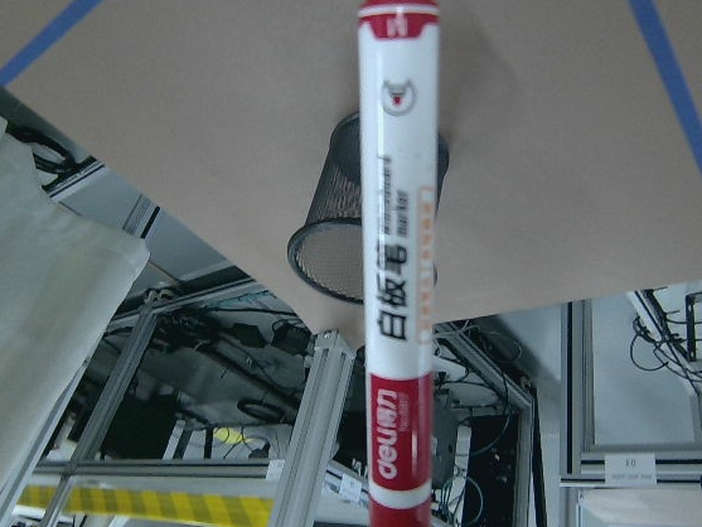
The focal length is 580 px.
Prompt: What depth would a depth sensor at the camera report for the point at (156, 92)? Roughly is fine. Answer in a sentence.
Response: As far as I can tell, the point at (156, 92) is 42 cm from the camera.

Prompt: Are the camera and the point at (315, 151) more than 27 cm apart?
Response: yes

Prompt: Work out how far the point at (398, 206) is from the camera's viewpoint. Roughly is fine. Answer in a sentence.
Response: The distance between the lens and the point at (398, 206) is 11 cm.

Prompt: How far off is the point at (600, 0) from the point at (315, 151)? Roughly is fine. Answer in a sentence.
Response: The direct distance between the point at (315, 151) and the point at (600, 0) works out to 22 cm.

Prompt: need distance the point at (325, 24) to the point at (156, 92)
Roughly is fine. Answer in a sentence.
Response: Taking depth into account, the point at (325, 24) and the point at (156, 92) are 15 cm apart.

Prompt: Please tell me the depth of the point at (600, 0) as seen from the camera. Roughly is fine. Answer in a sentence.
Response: The image puts the point at (600, 0) at a depth of 29 cm.

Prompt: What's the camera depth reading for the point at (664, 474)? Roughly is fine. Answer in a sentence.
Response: As far as I can tell, the point at (664, 474) is 93 cm from the camera.

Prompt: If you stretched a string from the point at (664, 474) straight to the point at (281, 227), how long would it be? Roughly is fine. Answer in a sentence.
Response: The segment joining the point at (664, 474) and the point at (281, 227) has a length of 78 cm.

